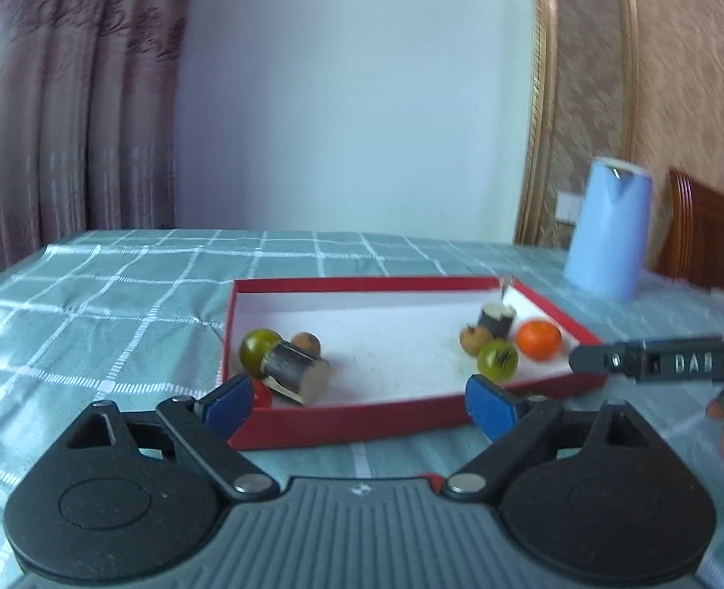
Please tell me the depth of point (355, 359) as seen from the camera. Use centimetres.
28.7 centimeters.
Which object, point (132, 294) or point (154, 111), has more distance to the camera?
Point (154, 111).
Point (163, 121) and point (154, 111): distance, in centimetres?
6.6 centimeters.
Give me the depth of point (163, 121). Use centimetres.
106.3 centimeters.
